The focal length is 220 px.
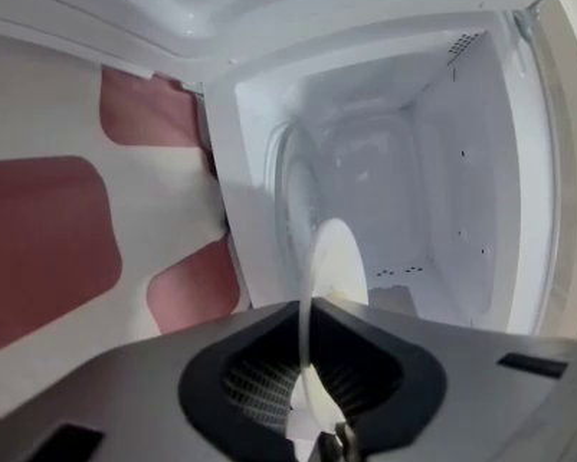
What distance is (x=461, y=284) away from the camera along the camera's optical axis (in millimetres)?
239

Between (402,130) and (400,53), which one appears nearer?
(400,53)

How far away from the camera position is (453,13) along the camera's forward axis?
63 millimetres

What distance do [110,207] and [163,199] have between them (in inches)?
1.36

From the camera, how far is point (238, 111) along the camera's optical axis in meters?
0.130

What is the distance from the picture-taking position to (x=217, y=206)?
17.1 cm

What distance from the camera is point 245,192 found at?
14.8 cm

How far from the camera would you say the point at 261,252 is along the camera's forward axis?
0.519 ft

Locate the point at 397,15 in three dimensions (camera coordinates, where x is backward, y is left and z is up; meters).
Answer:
(-0.072, -0.058, 0.112)

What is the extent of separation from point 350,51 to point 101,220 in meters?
0.169

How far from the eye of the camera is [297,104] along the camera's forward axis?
0.731 ft

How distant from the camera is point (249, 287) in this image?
16.9cm

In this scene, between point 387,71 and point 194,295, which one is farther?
point 387,71

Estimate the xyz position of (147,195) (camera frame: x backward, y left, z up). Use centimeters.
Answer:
(-11.3, 8.2, 1.8)

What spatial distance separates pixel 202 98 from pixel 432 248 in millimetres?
393

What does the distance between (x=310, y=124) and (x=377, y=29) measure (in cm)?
22.2

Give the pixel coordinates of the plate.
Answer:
[333,259]

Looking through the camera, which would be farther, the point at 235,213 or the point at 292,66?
the point at 235,213
